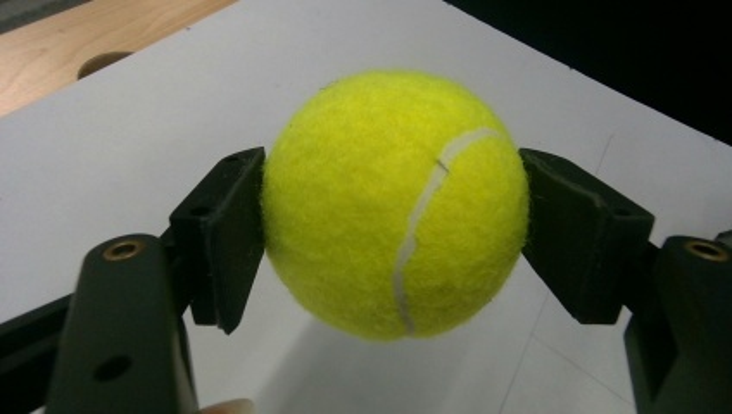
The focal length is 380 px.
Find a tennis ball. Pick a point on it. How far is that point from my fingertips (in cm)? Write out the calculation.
Where the fingertips would meet: at (382, 190), depth ≈ 10.8 cm
Tennis ball: at (394, 192), depth ≈ 6.2 cm
Forward = object depth − fingertip depth = 6.2 − 10.8 = -4.6 cm
Right of the fingertips ≈ 0.0 cm
Down from the fingertips ≈ 0.2 cm
Distance = √(forward² + right² + down²) = √((-4.6)² + 0.0² + 0.2²) = 4.6 cm
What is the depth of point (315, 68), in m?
0.276
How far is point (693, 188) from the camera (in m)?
0.269
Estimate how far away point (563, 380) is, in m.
0.180
